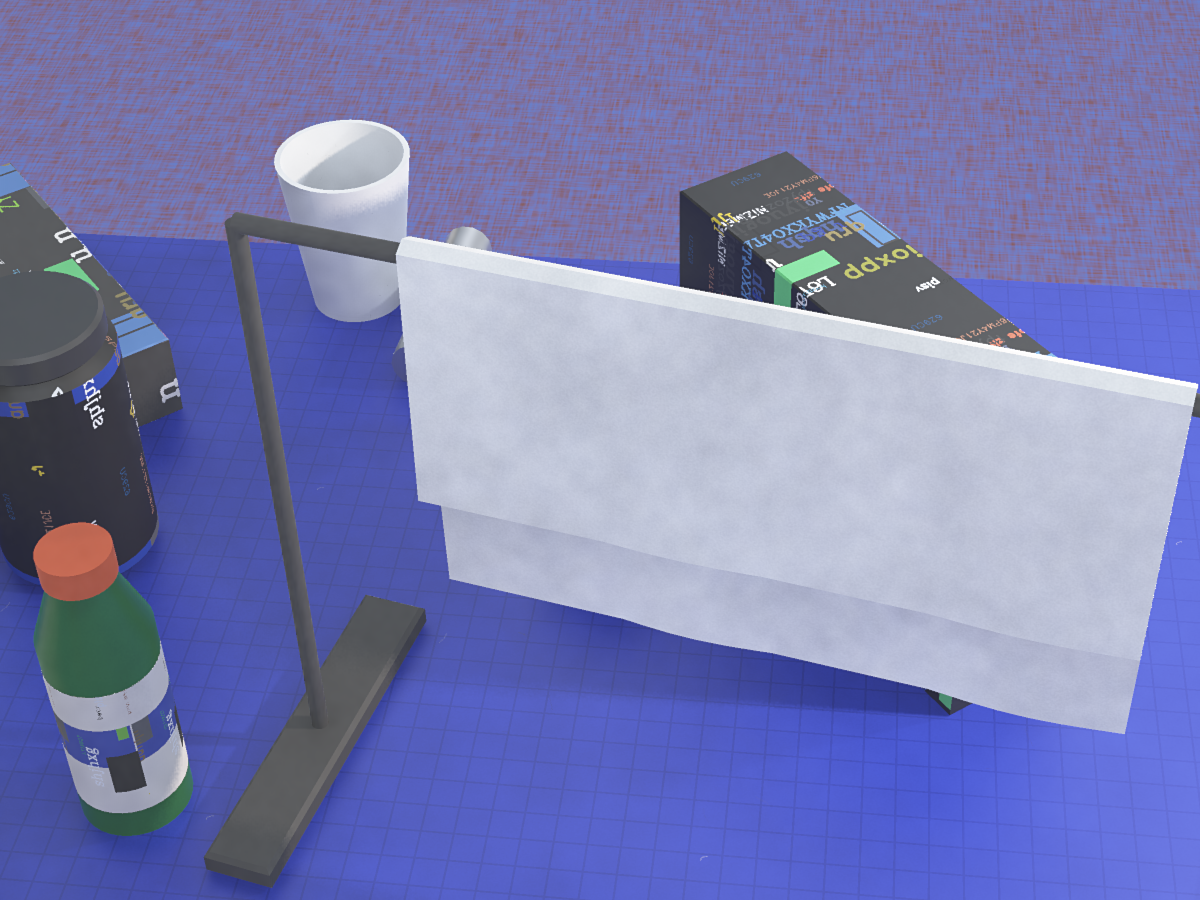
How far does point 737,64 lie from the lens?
8.975 ft

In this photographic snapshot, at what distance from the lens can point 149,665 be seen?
0.819 m

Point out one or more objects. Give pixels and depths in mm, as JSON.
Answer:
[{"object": "cup", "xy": [348, 210], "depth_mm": 1074}, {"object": "bottle", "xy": [108, 685], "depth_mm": 808}]

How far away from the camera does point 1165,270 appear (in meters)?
2.363

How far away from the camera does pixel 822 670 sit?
3.043 ft

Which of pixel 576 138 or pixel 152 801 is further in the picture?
pixel 576 138

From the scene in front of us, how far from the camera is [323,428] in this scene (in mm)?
1065

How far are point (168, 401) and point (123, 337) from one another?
0.139 ft

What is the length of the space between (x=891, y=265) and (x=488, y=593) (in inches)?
9.61

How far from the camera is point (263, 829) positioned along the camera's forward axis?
33.54 inches

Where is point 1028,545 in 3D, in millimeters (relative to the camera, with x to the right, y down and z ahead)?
(142, 32, 683)

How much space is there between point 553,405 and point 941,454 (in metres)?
0.136

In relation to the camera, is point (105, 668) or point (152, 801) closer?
point (105, 668)

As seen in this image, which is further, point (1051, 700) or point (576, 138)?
point (576, 138)

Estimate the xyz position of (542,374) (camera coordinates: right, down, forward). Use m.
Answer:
(-0.020, -0.026, 0.711)

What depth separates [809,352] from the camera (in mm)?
667

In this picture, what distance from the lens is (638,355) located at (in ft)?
2.269

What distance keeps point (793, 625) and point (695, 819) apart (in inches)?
5.23
